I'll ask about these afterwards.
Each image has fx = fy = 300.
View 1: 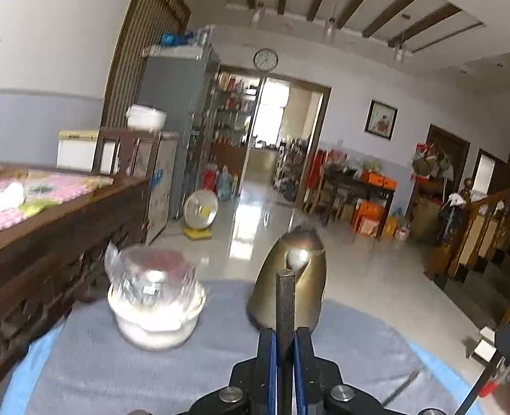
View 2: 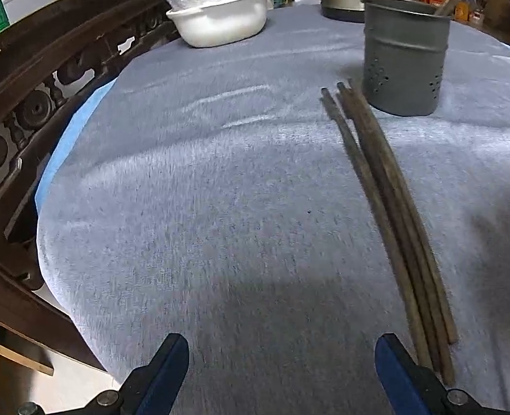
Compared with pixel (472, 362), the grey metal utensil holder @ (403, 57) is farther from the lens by 0.09 m.
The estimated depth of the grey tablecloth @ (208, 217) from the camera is 0.19 m.
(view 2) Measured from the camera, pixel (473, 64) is 0.31 m away.
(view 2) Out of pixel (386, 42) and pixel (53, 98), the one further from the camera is pixel (53, 98).
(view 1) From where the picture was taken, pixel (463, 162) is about 4.35 m away.
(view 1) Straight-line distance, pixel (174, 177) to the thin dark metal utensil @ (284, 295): 2.78 m.
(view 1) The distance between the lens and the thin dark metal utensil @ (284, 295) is 0.11 m.
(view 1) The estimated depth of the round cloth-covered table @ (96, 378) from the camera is 0.36 m.
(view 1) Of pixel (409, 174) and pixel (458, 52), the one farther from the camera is pixel (409, 174).
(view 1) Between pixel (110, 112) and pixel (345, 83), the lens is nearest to pixel (110, 112).
